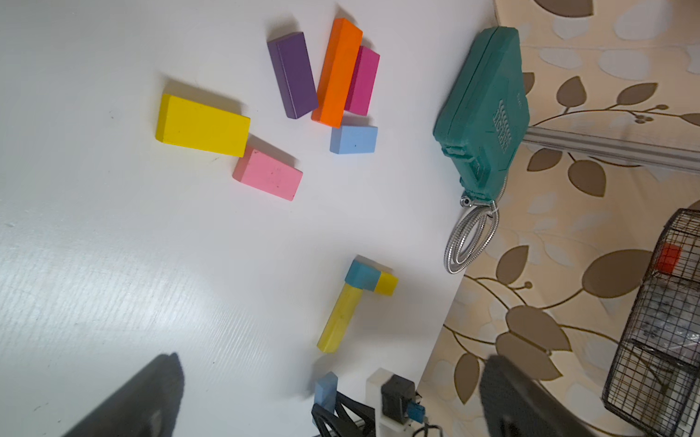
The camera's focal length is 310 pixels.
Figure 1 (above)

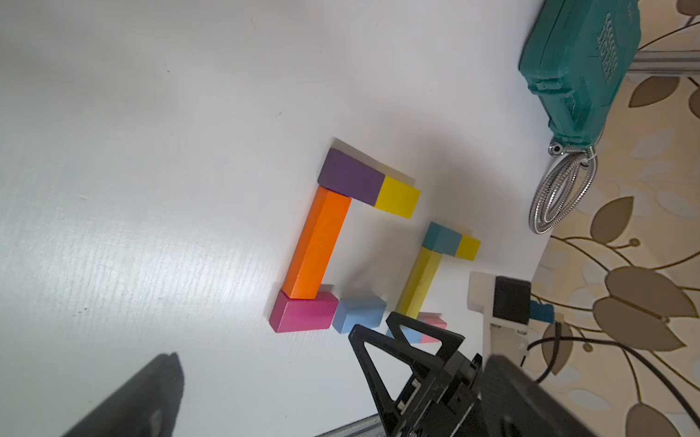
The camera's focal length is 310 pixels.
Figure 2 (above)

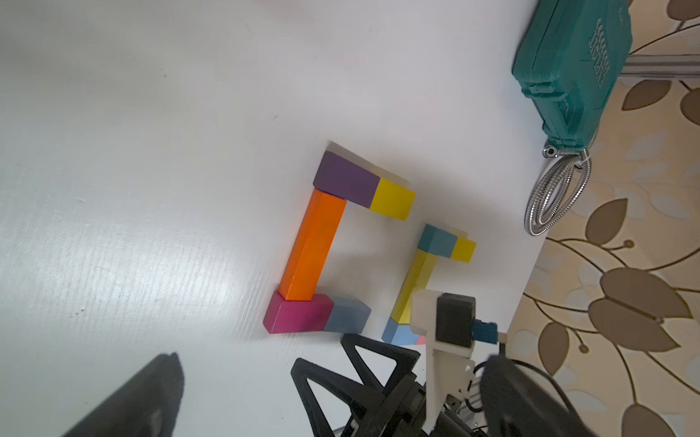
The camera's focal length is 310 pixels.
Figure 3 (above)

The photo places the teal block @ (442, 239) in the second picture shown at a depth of 38.3 cm.
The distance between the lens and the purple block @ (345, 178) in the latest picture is 25.7 cm.
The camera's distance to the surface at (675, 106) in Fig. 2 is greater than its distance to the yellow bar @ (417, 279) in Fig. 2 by 27.9 cm.
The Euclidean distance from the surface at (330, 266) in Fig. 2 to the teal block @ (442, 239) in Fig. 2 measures 15.8 cm.
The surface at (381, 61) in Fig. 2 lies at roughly 25.1 cm from the camera.
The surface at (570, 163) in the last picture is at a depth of 56.9 cm.
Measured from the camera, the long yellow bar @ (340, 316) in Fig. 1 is 41.9 cm away.
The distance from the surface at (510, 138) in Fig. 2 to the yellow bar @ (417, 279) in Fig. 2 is 23.3 cm.
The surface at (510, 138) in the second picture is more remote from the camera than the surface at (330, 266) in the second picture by 14.9 cm.
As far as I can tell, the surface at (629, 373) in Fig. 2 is 66.3 cm from the camera.
